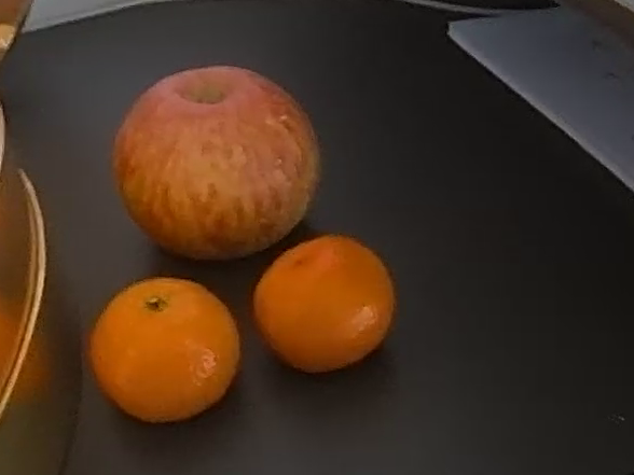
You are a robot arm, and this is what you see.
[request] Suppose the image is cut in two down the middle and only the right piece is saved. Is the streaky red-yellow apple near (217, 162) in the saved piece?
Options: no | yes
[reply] no
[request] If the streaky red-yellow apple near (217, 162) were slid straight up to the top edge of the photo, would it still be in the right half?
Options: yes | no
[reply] no
